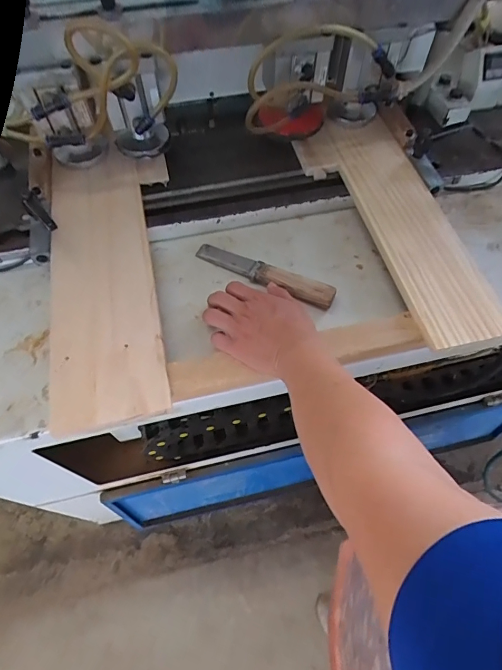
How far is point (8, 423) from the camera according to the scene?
1.462ft

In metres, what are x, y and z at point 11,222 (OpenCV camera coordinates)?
(-0.329, -0.155, 0.557)

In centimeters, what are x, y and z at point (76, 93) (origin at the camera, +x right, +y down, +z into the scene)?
(-21.3, -29.5, 49.5)

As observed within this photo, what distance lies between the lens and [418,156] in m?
0.62

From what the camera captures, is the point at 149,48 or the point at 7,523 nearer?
the point at 149,48

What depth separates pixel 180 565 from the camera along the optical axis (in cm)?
107.7

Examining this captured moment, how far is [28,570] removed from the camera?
42.12 inches

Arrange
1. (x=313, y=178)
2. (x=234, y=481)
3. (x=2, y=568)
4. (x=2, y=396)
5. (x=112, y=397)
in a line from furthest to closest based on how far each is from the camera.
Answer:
(x=2, y=568)
(x=234, y=481)
(x=313, y=178)
(x=2, y=396)
(x=112, y=397)

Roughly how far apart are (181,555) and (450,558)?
110.5 centimetres

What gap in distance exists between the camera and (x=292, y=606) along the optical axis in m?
1.04

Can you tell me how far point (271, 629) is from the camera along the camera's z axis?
1.02 metres

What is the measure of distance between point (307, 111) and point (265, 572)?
1076mm

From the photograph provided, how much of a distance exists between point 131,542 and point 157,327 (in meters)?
0.91

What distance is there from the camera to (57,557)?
1.14 m

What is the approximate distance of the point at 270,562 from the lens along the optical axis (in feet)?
3.59

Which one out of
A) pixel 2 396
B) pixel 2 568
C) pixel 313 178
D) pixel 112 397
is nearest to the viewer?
pixel 112 397

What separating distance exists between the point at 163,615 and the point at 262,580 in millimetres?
263

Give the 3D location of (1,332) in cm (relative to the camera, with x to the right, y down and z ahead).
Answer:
(-30.7, -0.4, 50.0)

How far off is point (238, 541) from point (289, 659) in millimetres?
288

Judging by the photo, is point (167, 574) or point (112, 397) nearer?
point (112, 397)

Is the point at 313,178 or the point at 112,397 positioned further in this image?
the point at 313,178

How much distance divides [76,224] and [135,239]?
0.08m

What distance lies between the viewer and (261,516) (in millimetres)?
1198
